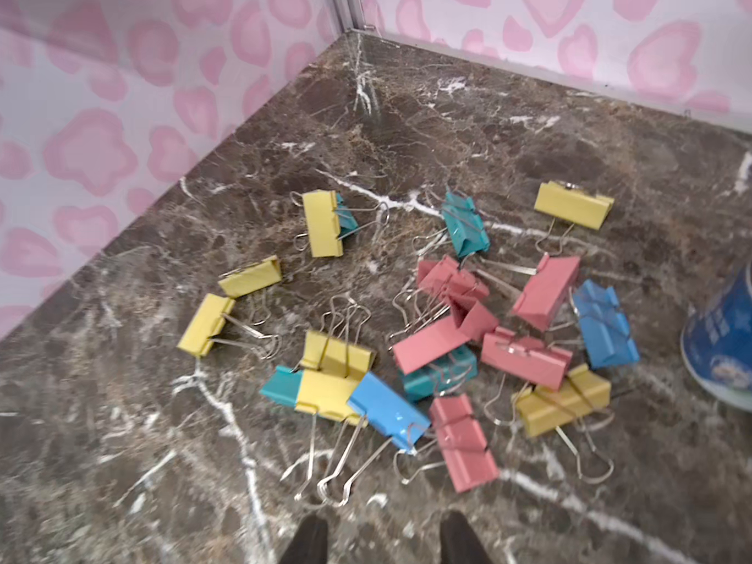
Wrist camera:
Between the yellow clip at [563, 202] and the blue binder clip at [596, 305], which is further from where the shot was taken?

That would be the yellow clip.

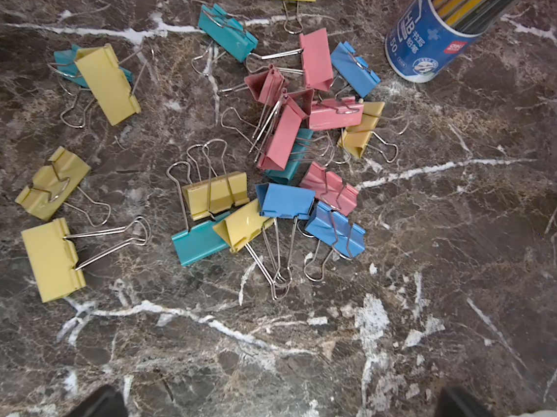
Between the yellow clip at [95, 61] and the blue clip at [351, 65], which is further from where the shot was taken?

That would be the blue clip.

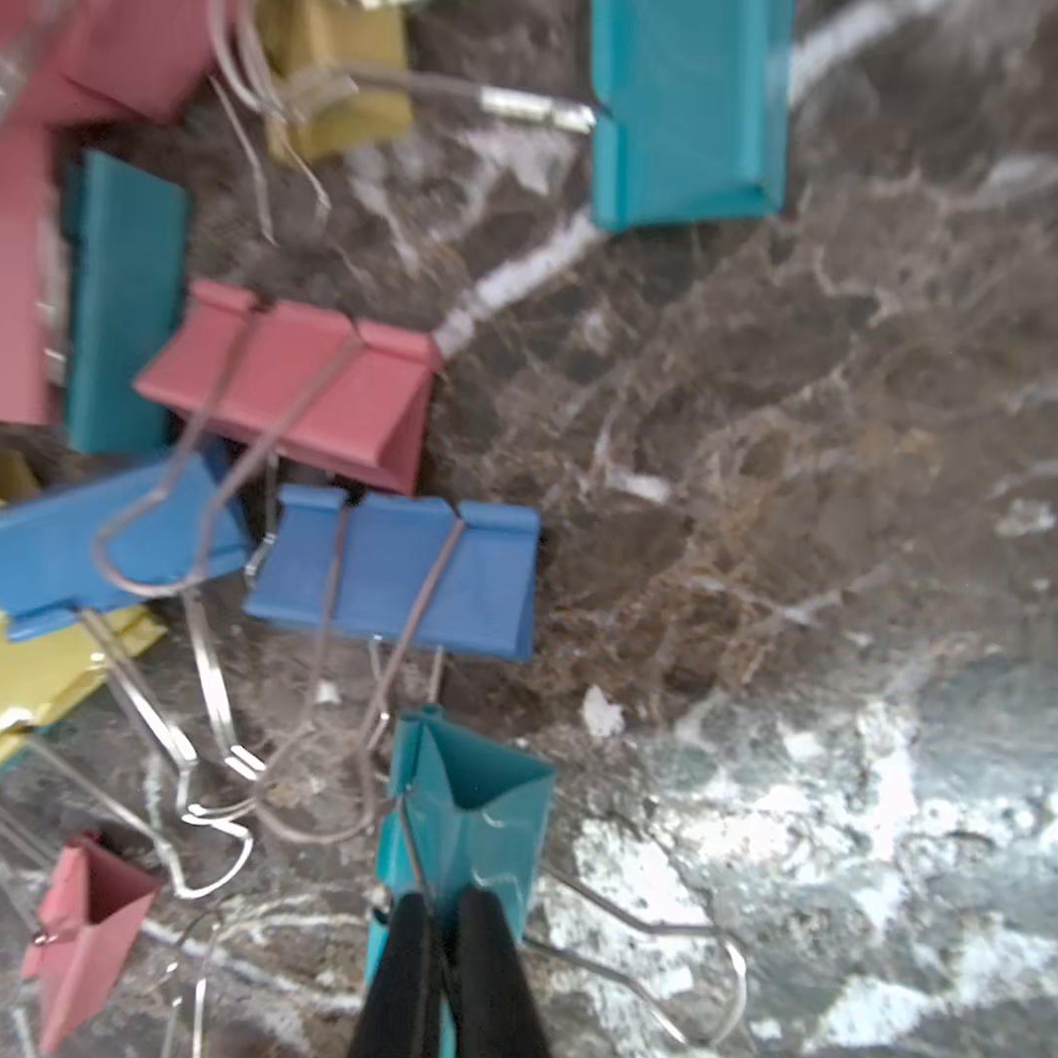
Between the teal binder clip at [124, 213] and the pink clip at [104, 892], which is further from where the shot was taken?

That would be the pink clip.

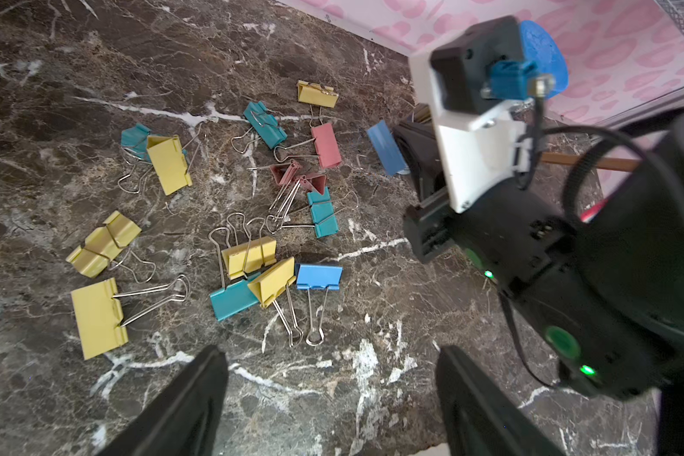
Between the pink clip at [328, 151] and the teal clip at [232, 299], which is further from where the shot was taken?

That would be the pink clip.

